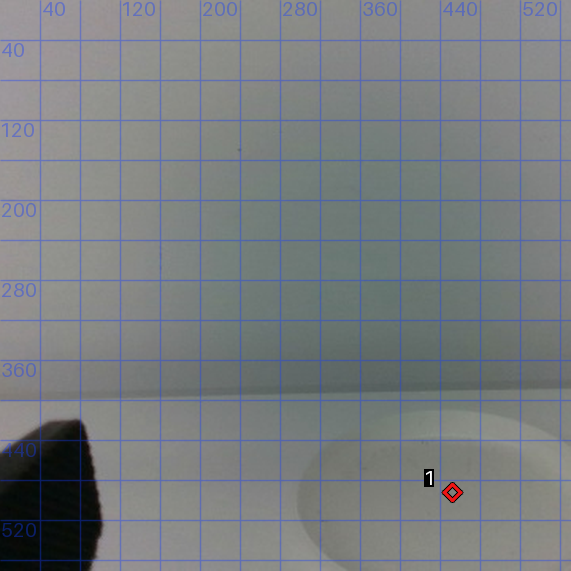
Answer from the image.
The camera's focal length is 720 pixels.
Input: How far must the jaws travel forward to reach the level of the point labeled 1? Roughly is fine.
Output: 30cm
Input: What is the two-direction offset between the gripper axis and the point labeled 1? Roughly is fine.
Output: right: 6cm and down: 22cm
